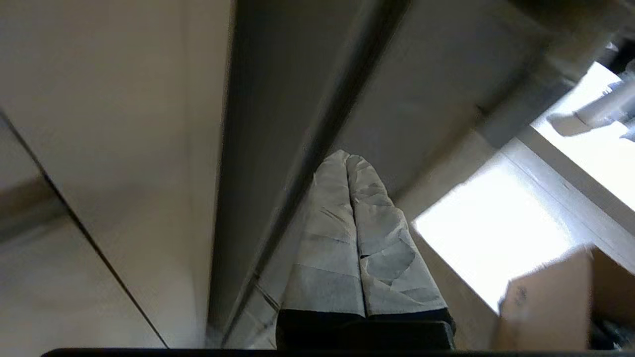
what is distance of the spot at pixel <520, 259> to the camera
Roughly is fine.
That's 1.6 metres.

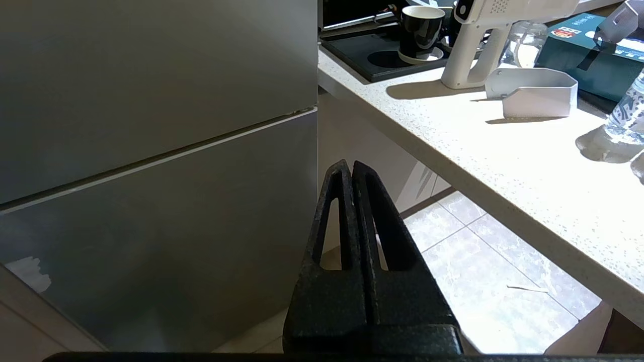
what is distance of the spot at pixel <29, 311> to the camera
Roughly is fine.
That's 0.7 metres.

